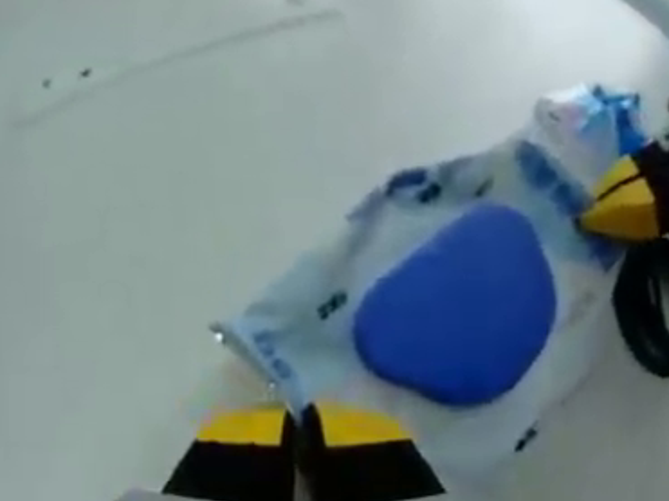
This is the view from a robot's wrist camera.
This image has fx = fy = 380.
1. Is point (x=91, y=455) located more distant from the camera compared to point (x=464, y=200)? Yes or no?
No
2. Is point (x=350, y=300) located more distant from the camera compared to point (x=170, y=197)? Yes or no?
No
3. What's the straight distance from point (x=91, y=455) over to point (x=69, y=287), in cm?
7.6 centimetres
